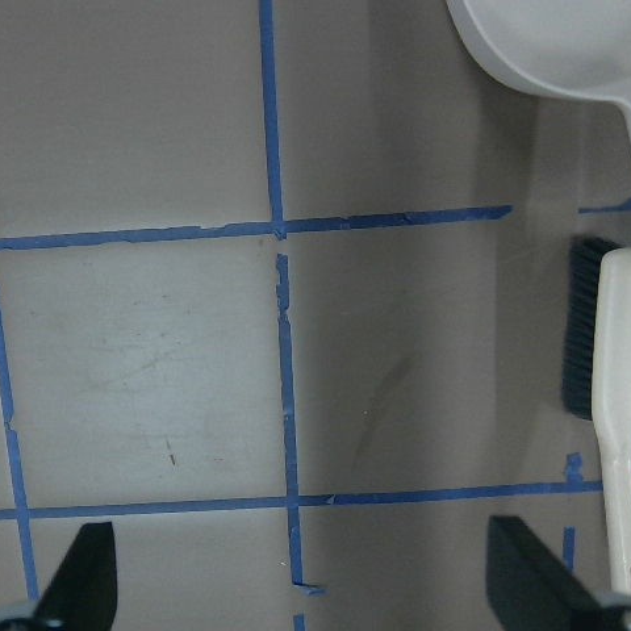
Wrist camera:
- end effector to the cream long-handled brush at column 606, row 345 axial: 29.1 cm.
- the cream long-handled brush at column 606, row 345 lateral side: Right.
